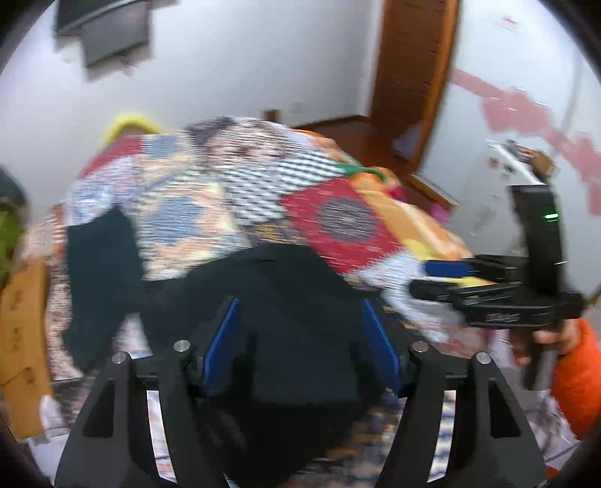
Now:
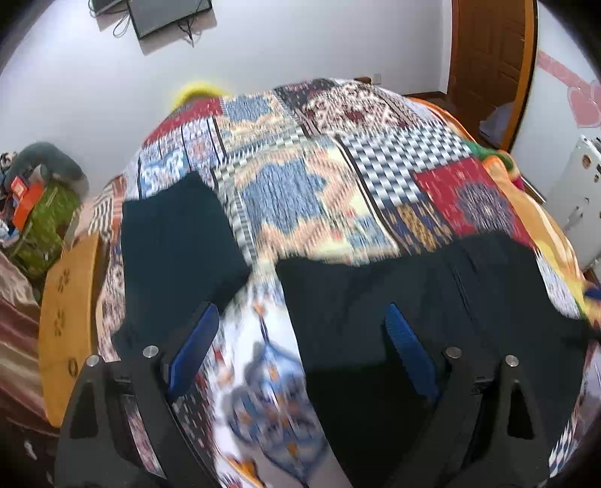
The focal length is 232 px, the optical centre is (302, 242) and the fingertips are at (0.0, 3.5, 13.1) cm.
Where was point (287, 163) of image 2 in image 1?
[179, 196]
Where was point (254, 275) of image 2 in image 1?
[148, 278]
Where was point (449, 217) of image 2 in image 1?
[305, 228]
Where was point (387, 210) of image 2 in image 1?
[252, 226]
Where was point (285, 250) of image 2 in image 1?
[168, 260]
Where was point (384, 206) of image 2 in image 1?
[250, 224]
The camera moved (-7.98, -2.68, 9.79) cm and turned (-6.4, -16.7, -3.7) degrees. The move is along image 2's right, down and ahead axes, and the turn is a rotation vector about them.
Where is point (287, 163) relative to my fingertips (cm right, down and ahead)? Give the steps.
Match in image 1: (179, 196)
Lens distortion: too large to triangulate
Depth: about 31.0 cm
Right of the camera: about -2.0 cm
Down from the camera: about -11.0 cm
Offset = (right, down, depth) - fingertips = (-2.0, -11.0, 31.0) - (0.0, 3.5, 13.1) = (-2.0, -14.5, 17.9) cm
Between the fingers? no
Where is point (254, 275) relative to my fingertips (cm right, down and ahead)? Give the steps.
Match in image 1: (148, 278)
Lens distortion: too large to triangulate
Depth: about 21.0 cm
Right of the camera = (x - centre x) * depth / focal length = (254 - 302) * 21.0 / 232 = -4.3 cm
Down from the camera = (y - centre y) * depth / focal length = (275 - 242) * 21.0 / 232 = 3.0 cm
Offset = (right, down, depth) - fingertips = (-4.3, 3.0, 21.0) - (0.0, 3.5, 13.1) = (-4.3, -0.5, 7.9) cm
Between the fingers? no
